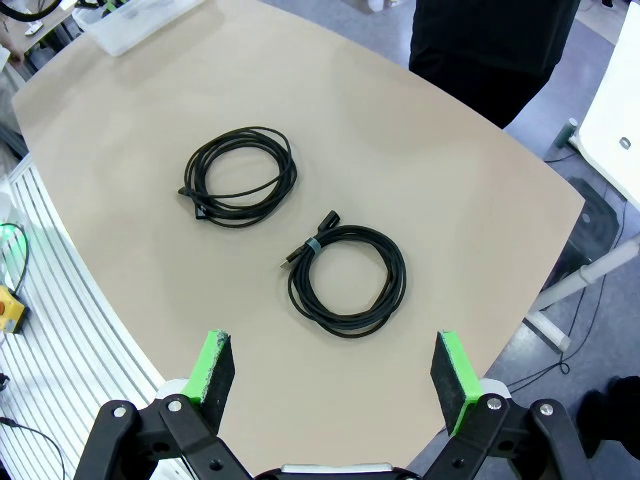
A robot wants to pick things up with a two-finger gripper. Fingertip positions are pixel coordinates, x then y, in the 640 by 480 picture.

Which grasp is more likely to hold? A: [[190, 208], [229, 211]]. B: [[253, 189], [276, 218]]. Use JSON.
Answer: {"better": "B", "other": "finger_hits_object"}

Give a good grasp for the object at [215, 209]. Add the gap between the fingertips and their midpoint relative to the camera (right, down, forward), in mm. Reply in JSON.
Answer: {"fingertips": [[191, 222], [227, 197]], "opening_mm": 60, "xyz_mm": [-152, -54, 480]}

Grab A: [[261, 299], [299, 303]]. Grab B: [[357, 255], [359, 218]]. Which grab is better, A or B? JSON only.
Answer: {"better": "B", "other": "finger_hits_object"}

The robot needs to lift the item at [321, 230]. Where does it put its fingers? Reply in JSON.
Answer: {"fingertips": [[282, 276], [320, 277]]}

